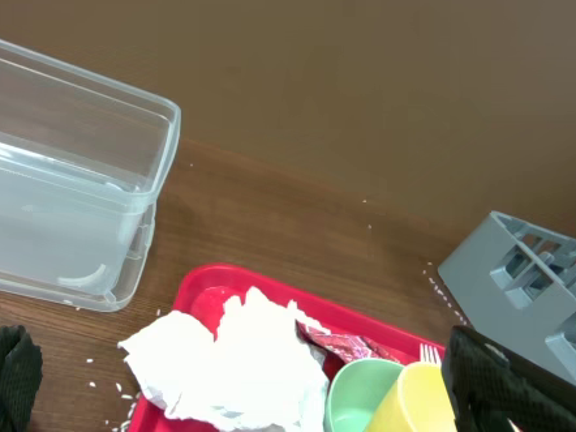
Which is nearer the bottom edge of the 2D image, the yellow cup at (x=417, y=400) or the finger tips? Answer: The yellow cup at (x=417, y=400)
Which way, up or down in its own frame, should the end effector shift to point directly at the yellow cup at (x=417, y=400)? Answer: Down
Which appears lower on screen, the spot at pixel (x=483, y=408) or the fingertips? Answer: The spot at pixel (x=483, y=408)
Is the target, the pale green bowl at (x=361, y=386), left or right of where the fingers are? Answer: Right
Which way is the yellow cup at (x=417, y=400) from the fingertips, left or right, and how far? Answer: 0.109 m to the right
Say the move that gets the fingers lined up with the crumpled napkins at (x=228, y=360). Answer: 0.009 m to the left / 0.163 m down
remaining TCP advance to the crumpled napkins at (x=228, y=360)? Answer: Approximately 0.147 m
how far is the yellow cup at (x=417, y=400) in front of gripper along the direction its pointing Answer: Approximately 0.107 m
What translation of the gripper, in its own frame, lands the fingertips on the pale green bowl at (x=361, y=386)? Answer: 0.085 m to the right / 0.179 m down / 0.139 m forward
